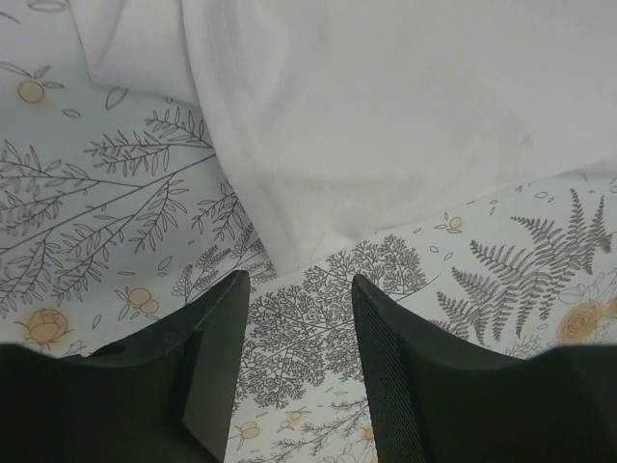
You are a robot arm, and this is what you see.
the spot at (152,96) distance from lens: 15.3 cm
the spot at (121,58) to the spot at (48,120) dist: 3.8 cm
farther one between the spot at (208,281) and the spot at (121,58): The spot at (208,281)
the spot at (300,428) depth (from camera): 25.2 cm
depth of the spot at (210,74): 15.5 cm
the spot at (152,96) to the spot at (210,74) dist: 2.5 cm
